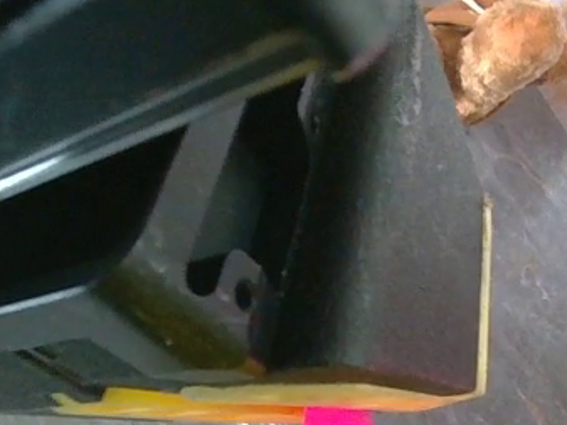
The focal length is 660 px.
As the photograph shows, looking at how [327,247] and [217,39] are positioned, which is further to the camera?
[327,247]

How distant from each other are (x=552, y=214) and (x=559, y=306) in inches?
4.67

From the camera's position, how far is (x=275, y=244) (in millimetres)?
74

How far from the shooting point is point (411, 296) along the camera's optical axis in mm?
73

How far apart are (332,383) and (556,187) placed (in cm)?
68.3

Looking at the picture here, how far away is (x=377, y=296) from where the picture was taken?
67 mm

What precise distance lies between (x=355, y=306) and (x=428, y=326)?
0.046 ft

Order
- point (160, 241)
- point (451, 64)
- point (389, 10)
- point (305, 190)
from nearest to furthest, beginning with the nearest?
point (389, 10)
point (160, 241)
point (305, 190)
point (451, 64)

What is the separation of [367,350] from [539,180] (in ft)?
2.20

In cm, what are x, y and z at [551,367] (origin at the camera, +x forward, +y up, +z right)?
(52.7, -12.9, 22.3)

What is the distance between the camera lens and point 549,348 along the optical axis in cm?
54.0

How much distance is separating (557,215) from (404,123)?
25.12 inches

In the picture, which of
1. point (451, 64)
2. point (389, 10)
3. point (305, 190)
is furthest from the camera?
point (451, 64)

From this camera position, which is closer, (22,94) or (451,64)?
(22,94)

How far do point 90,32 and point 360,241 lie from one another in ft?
0.13

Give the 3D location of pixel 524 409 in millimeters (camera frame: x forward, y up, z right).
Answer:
(487, -151, 185)

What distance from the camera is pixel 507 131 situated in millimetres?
701

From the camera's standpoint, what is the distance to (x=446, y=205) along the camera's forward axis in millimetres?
88

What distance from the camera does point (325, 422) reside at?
0.297ft

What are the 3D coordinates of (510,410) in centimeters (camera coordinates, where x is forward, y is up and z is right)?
(48.0, -15.0, 17.2)

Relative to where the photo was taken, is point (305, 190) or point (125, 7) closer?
point (125, 7)

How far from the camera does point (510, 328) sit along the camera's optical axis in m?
0.53

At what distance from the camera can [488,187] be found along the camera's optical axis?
2.050ft
